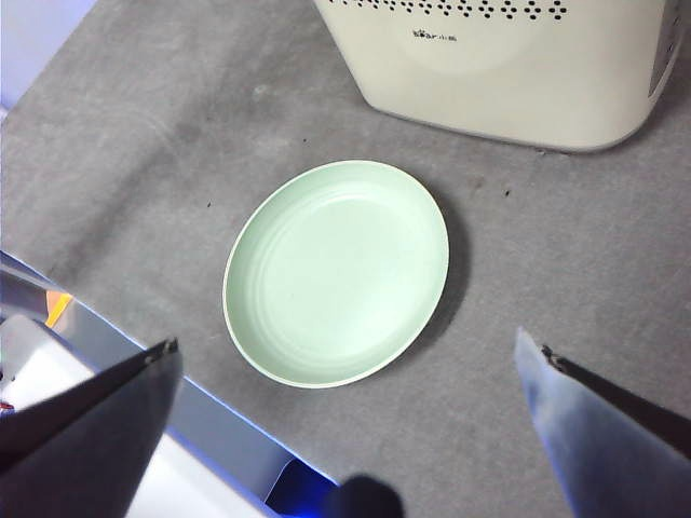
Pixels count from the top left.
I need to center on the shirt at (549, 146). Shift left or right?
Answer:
Not in this picture.
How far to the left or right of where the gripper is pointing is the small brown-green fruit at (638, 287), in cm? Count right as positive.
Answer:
Not in the image.
